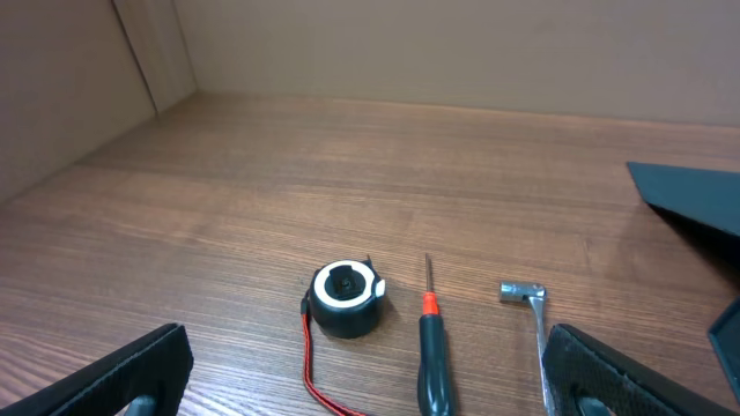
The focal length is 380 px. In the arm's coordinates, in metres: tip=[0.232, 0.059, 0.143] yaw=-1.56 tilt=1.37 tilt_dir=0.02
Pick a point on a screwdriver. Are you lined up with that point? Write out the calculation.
Screwdriver: at (435, 393)
Going straight down, the gripper lands: below the picture
Gap right in the picture ≈ 0.035 m
Gap up in the picture ≈ 0.053 m
Picture right, in the arm's axes = (cos(yaw), sin(yaw)) = (cos(-1.56), sin(-1.56)) = (0.011, -1.000)
Picture up, in the arm's axes = (-sin(yaw), cos(yaw)) = (1.000, 0.011)
Move = gap right × picture right + gap up × picture up = 0.035 × (0.011, -1.000) + 0.053 × (1.000, 0.011) = (0.053, -0.034) m
New position = tip + move = (0.232, 0.059) + (0.053, -0.034) = (0.285, 0.025) m
Distance to move = √(0.053² + (-0.034)²) = 0.063 m
Lined up (within 0.02 m)? 0.063 ≥ 0.02, so no
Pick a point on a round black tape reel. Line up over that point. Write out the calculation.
Round black tape reel: at (348, 287)
Going straight down, the gripper lands: below the picture
Gap right in the picture ≈ -0.020 m
Gap up in the picture ≈ 0.127 m
Picture right, in the arm's axes = (cos(yaw), sin(yaw)) = (cos(-1.56), sin(-1.56)) = (0.011, -1.000)
Picture up, in the arm's axes = (-sin(yaw), cos(yaw)) = (1.000, 0.011)
Move = gap right × picture right + gap up × picture up = -0.020 × (0.011, -1.000) + 0.127 × (1.000, 0.011) = (0.127, 0.021) m
New position = tip + move = (0.232, 0.059) + (0.127, 0.021) = (0.359, 0.080) m
Distance to move = √(0.127² + 0.021²) = 0.129 m
Lined up before moving (within 0.02 m)? 0.129 ≥ 0.02, so no
